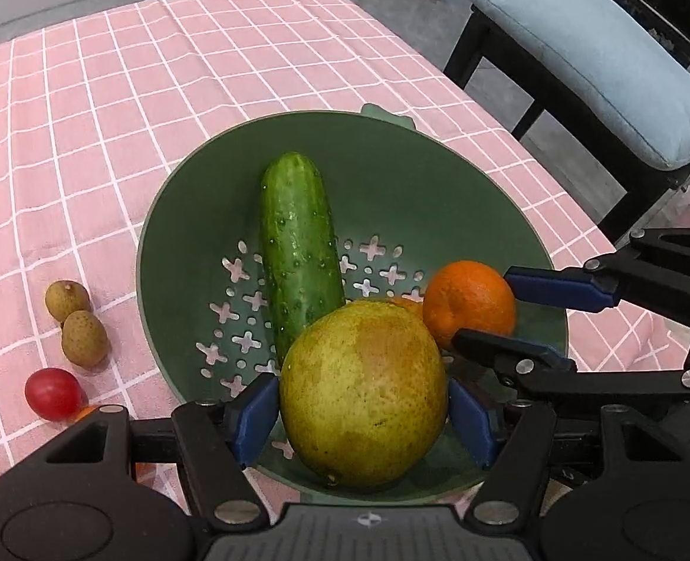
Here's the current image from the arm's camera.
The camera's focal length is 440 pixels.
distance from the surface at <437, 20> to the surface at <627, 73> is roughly 142.1 cm
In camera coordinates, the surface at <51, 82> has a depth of 29.7 cm.
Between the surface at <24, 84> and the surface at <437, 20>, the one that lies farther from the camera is the surface at <437, 20>.
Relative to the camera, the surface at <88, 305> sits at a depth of 20.1 cm.
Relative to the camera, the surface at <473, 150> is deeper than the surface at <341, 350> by 23.1 cm.
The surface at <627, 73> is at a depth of 40.1 cm.
